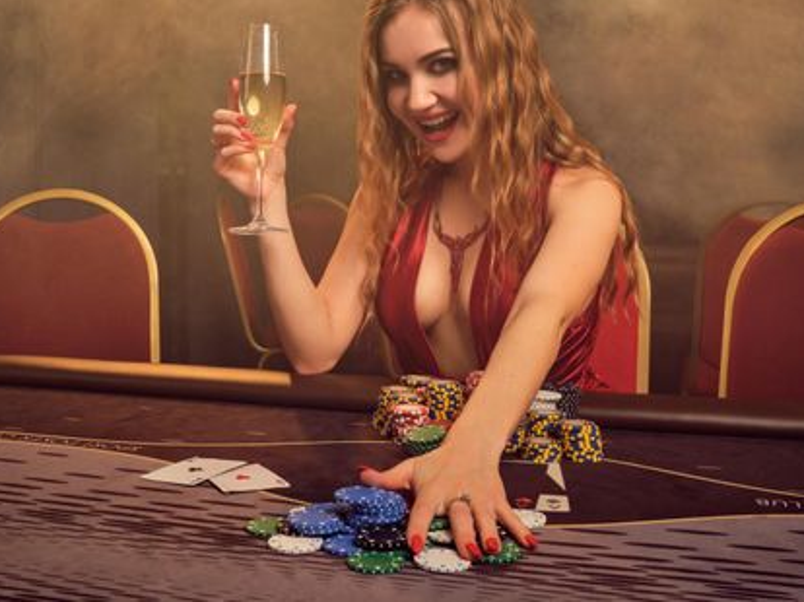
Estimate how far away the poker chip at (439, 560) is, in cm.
88.5
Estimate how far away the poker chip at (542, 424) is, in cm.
124.2
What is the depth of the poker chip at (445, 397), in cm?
133.1
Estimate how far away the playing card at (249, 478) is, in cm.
111.0
